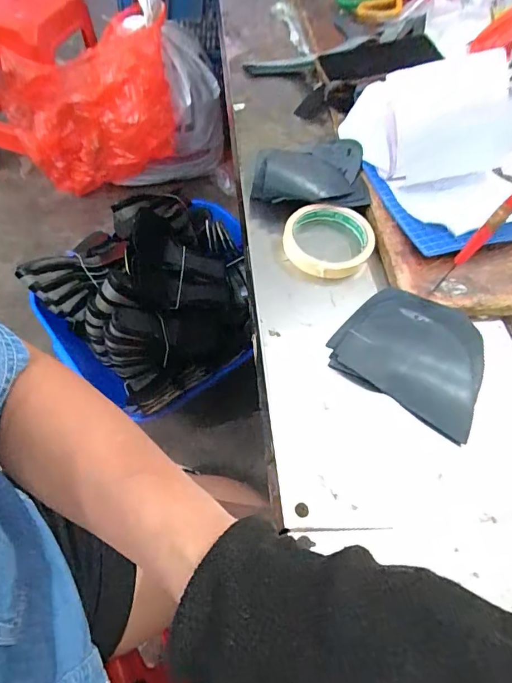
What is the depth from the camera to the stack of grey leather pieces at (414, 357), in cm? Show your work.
Edges: (327, 341), (471, 430)
Actual size across the view: about 15.2 cm
Size in the image = sqrt((471 - 327)^2 + (430 - 341)^2) = 169 px
Focal length: about 440 px
Depth = focal length * actual size / size in the image = 440 * 15.2 / 169 = 39.6 cm
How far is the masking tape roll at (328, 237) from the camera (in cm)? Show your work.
Edges: (281, 241), (375, 241)
Actual size across the view: about 10.0 cm
Size in the image = 375 - 281 = 94 px
Depth = focal length * actual size / size in the image = 440 * 10.0 / 94 = 46.8 cm
